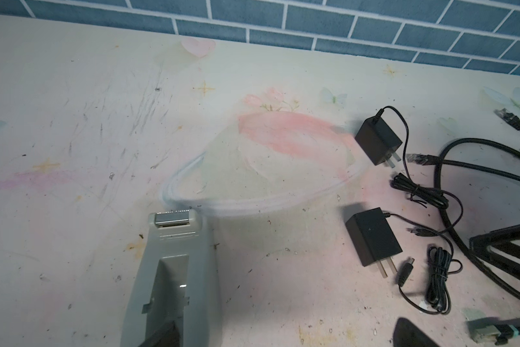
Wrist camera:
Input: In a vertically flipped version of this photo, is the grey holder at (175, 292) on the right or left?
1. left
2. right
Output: 1.
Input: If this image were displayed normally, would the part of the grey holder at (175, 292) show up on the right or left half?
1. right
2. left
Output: 2.
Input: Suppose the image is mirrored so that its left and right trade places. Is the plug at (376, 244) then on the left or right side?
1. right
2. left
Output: 2.
